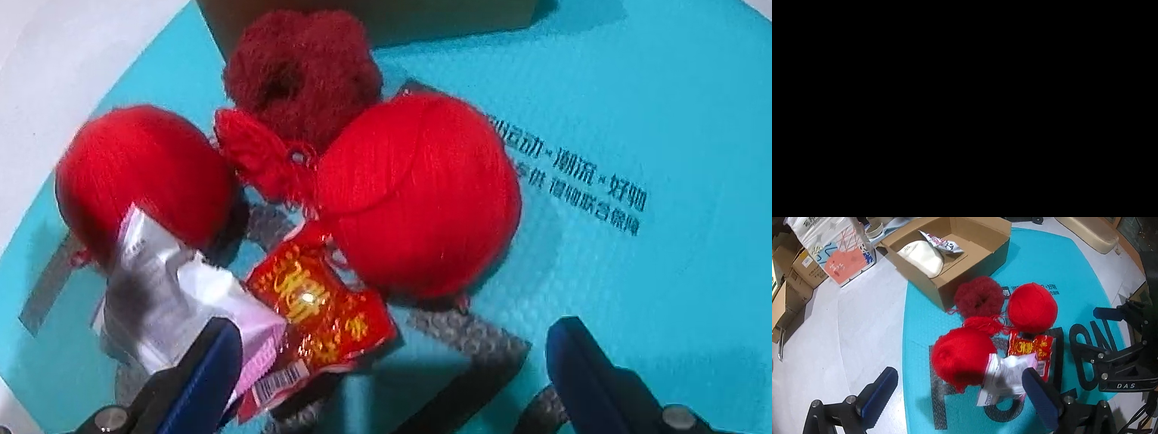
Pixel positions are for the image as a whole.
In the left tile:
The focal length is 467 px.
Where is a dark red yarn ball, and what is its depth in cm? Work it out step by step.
Position in the image: (300, 75)
Edges: (271, 128), (346, 12)
Apparent size = √((346 - 271)² + (128 - 12)²) = 138 px
Physical size ≈ 8.2 cm
Depth = focal length × physical size / apparent size = 467 × 8.2 / 138 = 27.7 cm
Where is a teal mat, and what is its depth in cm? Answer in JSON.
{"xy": [663, 97], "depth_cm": 30.6}
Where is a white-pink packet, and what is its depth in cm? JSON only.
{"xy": [172, 302], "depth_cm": 20.3}
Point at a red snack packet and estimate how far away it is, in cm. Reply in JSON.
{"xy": [315, 310], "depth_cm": 22.6}
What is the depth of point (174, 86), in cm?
32.7
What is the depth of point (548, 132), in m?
0.30
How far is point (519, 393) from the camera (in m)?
0.23
